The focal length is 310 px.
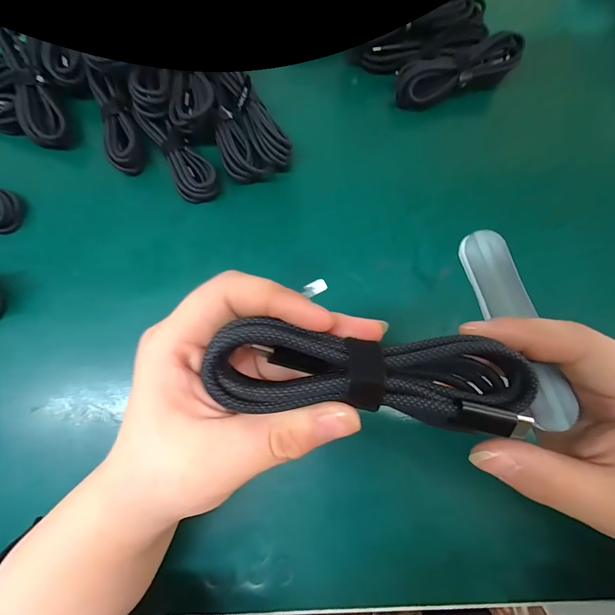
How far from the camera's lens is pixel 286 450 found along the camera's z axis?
0.328 feet

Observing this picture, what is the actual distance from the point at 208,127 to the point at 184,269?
0.122m

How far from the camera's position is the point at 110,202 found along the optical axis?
277mm

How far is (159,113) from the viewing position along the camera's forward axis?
0.269 m

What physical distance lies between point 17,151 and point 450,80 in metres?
0.405

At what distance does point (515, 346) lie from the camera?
0.117 m

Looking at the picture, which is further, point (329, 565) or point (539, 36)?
point (539, 36)

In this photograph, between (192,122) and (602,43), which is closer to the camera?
(192,122)

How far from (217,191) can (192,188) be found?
0.024m

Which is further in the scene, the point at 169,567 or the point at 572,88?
the point at 572,88

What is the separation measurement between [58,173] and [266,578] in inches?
14.72

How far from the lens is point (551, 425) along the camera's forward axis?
121 millimetres

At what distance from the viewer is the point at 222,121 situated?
0.267 m

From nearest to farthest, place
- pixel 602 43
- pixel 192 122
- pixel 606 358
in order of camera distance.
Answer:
pixel 606 358 → pixel 192 122 → pixel 602 43

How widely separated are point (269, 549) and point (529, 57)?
581mm

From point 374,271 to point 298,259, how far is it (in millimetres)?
62

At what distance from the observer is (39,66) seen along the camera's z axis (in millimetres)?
270

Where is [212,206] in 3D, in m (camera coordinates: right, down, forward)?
(-0.083, -0.088, 0.272)

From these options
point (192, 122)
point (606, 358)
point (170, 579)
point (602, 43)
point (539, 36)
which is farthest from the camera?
point (539, 36)

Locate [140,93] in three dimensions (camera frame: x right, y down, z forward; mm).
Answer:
(-136, -175, 256)

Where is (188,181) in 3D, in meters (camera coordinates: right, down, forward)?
(-0.097, -0.103, 0.258)

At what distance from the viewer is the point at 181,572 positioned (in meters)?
0.204

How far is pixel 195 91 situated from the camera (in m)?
0.259
